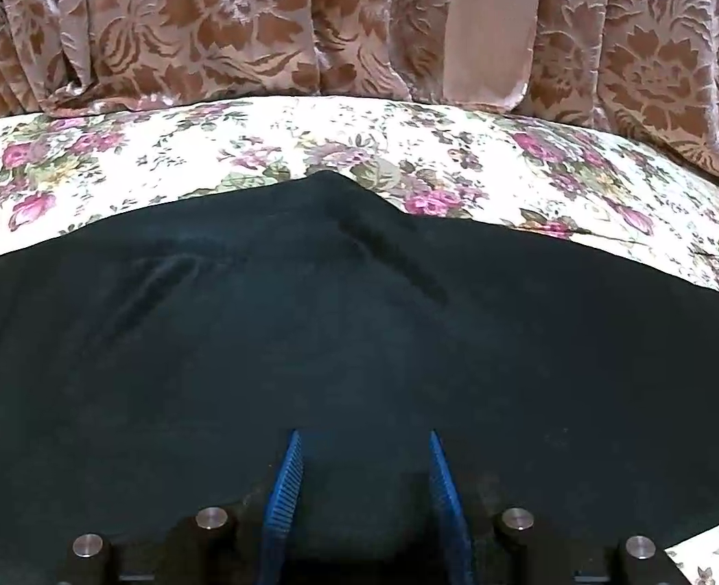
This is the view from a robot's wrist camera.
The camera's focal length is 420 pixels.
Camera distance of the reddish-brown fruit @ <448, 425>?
I don't see the reddish-brown fruit anywhere in the frame.
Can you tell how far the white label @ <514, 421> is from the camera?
This image doesn't seem to have a white label in it.
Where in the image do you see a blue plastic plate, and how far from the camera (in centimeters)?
I can't tell, because I don't see any blue plastic plate.
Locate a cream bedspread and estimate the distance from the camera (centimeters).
<442, 147>, 40.2 cm
